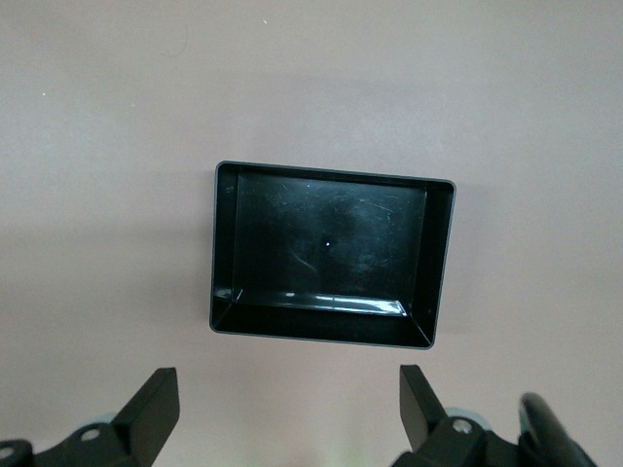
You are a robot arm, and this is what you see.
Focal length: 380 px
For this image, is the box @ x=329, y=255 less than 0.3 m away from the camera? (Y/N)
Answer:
N
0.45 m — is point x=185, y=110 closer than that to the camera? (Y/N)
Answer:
N
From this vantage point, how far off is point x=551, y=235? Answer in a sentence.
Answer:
In this image, the depth of point x=551, y=235 is roughly 0.601 m.
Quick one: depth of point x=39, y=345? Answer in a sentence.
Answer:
The distance between the lens and point x=39, y=345 is 0.648 m.
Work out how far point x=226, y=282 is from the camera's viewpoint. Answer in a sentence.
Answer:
Point x=226, y=282 sits 0.584 m from the camera.
